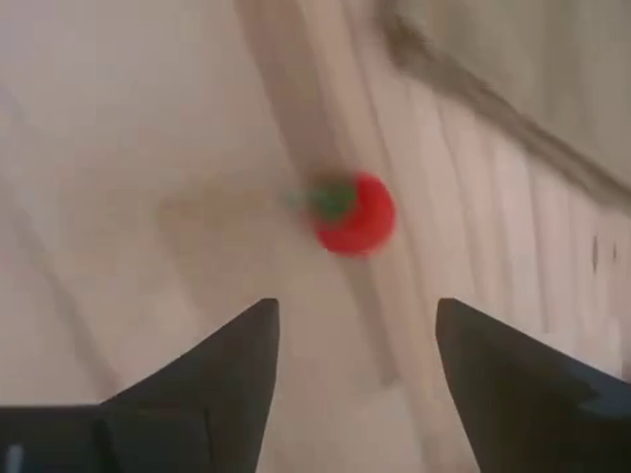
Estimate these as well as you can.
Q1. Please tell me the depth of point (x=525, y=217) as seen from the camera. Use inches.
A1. ~10.8 in

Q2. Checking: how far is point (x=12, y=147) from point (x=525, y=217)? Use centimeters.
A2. ~27.6 cm

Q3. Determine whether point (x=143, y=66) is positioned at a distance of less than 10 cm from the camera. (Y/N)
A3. N

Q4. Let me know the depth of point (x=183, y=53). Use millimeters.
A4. ~180 mm

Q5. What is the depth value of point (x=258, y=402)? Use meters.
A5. ~0.083 m

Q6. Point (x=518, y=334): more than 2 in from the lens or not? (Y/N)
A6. Y

